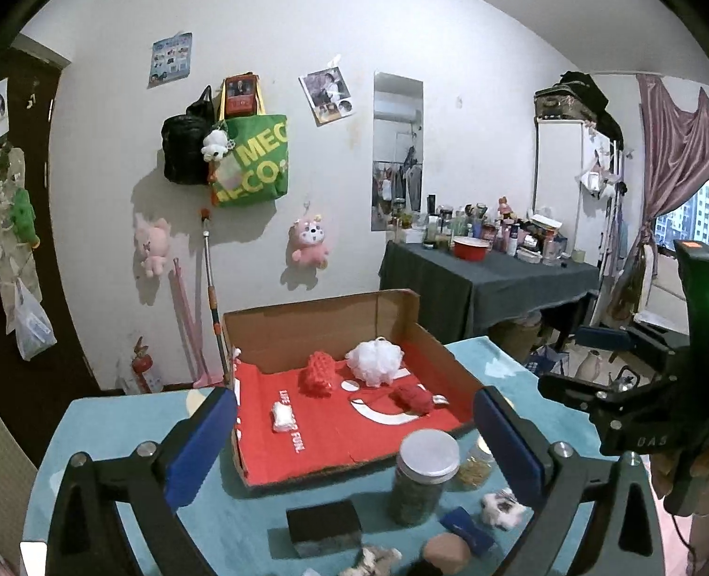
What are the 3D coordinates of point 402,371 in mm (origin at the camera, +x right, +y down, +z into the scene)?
(90, 157, 523)

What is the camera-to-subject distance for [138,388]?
116.8cm

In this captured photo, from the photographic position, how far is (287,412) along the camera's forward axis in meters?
0.392

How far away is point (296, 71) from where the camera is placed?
41.03 inches

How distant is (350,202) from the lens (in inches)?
53.63

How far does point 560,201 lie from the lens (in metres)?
1.517

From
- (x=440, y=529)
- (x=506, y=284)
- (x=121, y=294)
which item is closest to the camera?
(x=440, y=529)

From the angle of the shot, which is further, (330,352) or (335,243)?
(335,243)

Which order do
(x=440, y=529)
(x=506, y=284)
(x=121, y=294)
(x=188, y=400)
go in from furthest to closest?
1. (x=121, y=294)
2. (x=506, y=284)
3. (x=188, y=400)
4. (x=440, y=529)

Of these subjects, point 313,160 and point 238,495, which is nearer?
point 238,495

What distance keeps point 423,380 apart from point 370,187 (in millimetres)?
1104

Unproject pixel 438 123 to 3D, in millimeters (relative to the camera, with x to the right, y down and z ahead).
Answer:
(460, -915, 1354)

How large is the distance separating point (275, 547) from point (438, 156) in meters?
1.676

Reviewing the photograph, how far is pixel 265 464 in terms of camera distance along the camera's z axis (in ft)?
0.997

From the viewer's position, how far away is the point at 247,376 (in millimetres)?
448

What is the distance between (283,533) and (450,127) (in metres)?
1.774

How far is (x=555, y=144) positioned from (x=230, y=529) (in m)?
2.336

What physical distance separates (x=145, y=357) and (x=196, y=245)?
642mm

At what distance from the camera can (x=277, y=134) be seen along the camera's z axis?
987 mm

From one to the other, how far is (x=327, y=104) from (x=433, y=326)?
1.110 metres

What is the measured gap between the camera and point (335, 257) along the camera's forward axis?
143.4 cm

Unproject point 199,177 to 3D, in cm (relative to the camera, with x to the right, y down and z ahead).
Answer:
(-61.3, -45.2, 97.1)

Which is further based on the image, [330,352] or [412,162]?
[412,162]
